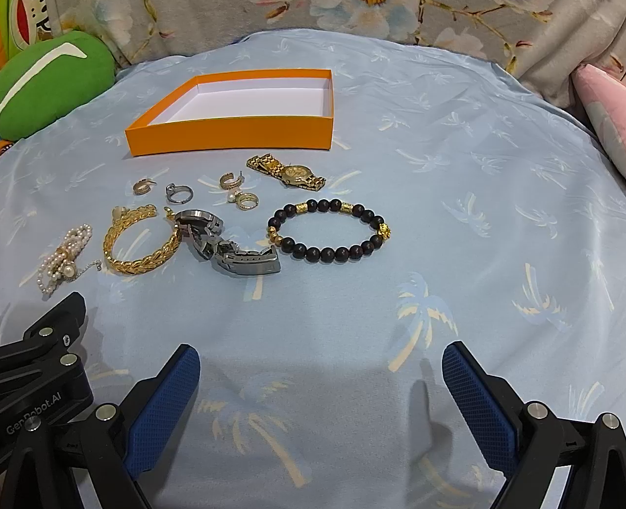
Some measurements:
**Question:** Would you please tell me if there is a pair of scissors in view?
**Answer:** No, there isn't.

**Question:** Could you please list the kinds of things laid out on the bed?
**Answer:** Box, watches, bracelets, rings or earrings, pearl jewelry

**Question:** How far is the spot at (195, 492) from me, looking through this camera?
**Answer:** 3.4 in

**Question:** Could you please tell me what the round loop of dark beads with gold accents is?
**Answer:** A beaded bracelet

**Question:** Please verify whether the lens is less than 4 in from the silver watch at (231, 246). Answer yes or no.
**Answer:** no

**Question:** what depth is the empty orange box at (231, 135) at
**Answer:** 10.0 in

**Question:** Taking depth into account, what's the distance between the gold watch at (287, 172) and the silver watch at (231, 246)?
**Answer:** 3.4 in

